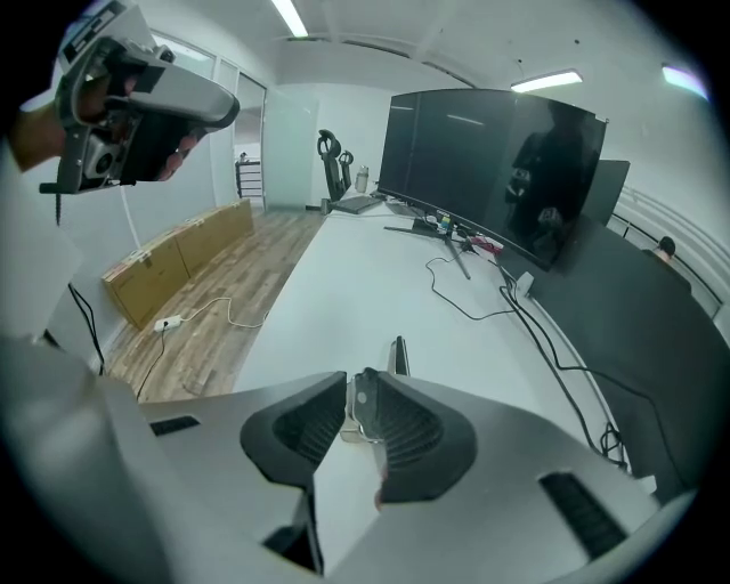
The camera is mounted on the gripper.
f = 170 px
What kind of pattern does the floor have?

The floor has a wood-plank pattern in mixed brown and grey tones.

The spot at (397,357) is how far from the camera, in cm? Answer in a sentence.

It's roughly 19 centimeters from the lens.

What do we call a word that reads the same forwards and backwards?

A word that reads the same in both directions is called a palindrome.

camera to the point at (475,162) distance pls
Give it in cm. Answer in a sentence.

The depth is 33 centimeters.

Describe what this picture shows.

A fisheye view over a gripper's dark jaws shows a white desk with a large monitor and cables in an office, with cardboard boxes along the wall and a hand holding another device at the upper left.

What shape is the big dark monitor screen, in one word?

Rectangular

